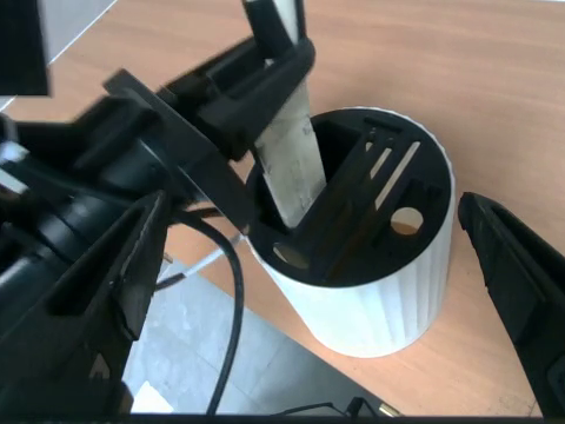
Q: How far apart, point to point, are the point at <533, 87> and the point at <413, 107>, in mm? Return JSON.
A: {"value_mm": 151}
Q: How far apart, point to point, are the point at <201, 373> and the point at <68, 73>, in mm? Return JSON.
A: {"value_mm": 1028}
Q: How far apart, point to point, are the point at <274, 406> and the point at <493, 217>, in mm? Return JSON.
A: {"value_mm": 1266}
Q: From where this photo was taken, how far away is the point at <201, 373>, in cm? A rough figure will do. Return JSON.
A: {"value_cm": 136}
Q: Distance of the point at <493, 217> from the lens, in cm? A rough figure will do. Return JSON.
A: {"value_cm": 11}
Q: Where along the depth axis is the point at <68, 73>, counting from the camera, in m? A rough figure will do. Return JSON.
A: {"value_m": 0.96}
